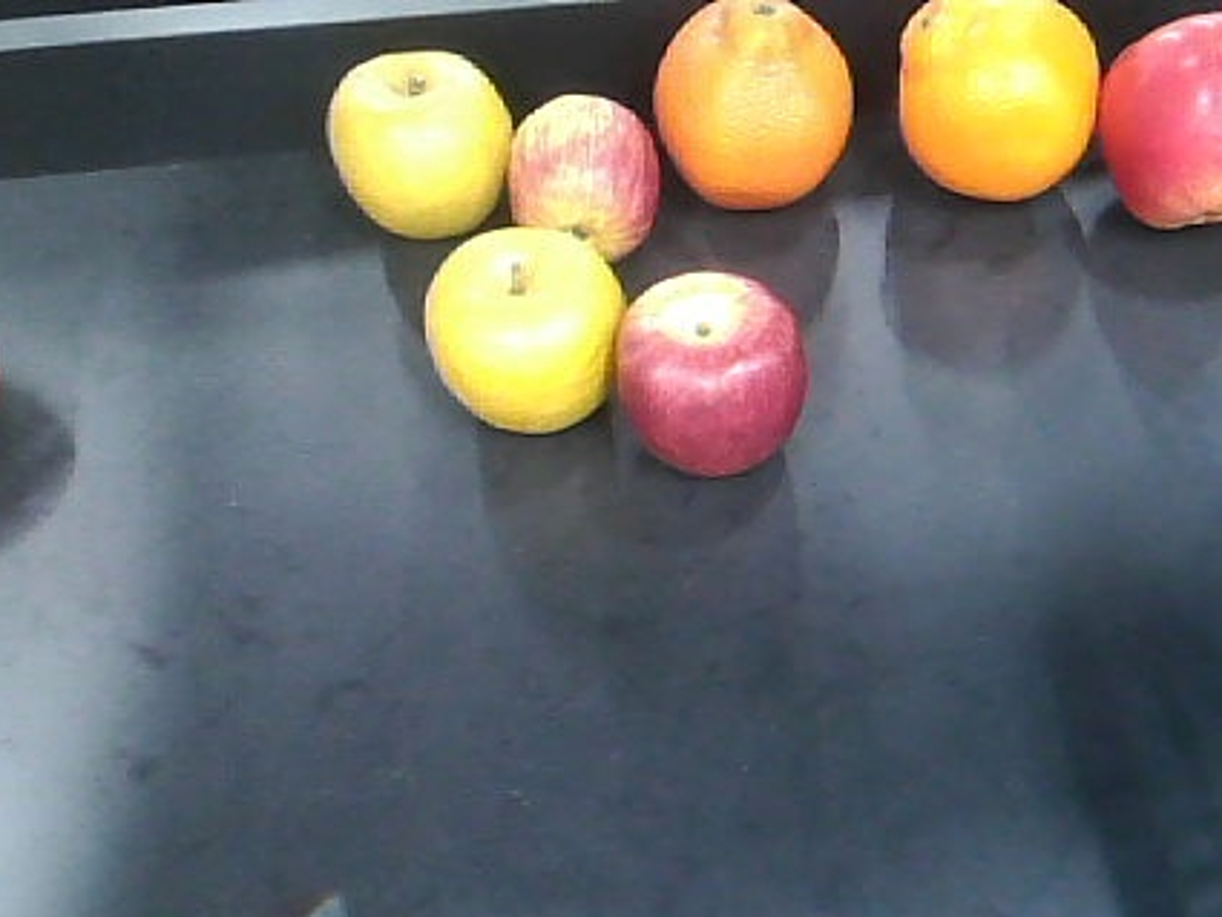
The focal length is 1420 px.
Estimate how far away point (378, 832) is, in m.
0.50
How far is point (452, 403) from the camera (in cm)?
61.3
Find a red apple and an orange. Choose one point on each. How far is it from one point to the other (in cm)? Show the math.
Red apple: pixel (1206, 113), depth ≈ 61.2 cm
Orange: pixel (754, 84), depth ≈ 62.6 cm
Offset in the image plane ≈ 19.4 cm
Depth offset = 62.6 - 61.2 = 1.4 cm
Straight-line distance = sqrt(offset in the image plane^2 + depth offset^2) = sqrt(19.4^2 + 1.4^2) = 19.5 cm
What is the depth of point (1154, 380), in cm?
62.4
